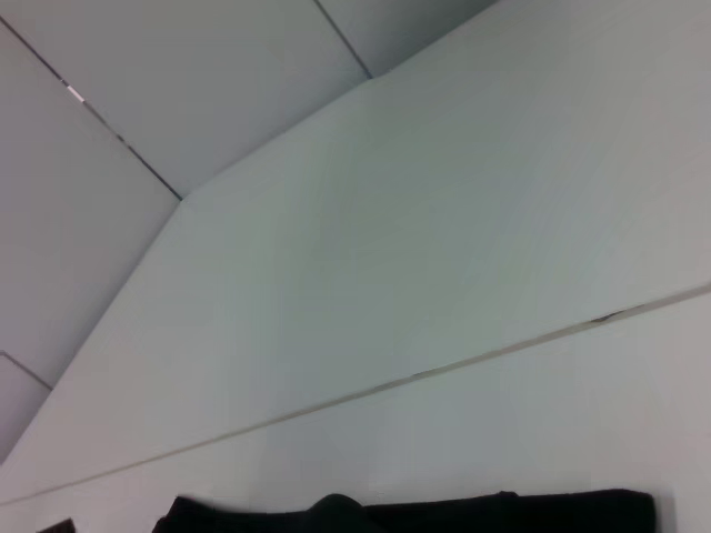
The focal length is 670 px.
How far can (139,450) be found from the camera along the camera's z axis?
581mm

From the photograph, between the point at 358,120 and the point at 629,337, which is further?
the point at 358,120

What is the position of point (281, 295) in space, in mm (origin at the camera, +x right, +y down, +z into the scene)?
(-74, 25, 617)

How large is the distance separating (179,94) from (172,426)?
23.44 inches

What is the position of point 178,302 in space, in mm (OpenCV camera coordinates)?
(-214, 39, 785)

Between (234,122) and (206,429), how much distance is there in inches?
23.76

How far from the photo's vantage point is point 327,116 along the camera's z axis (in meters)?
0.942

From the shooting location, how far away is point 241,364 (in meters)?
0.571

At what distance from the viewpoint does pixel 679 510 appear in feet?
0.835

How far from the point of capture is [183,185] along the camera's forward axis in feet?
3.638

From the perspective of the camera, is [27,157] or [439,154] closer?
[439,154]

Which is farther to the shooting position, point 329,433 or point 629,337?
point 329,433

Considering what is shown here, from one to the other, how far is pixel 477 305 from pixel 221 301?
0.356m

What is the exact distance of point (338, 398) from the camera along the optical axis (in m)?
0.447

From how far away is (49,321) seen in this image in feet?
2.970

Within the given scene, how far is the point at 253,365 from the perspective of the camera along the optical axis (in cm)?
55.6

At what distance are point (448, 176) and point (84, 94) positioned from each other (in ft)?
2.274
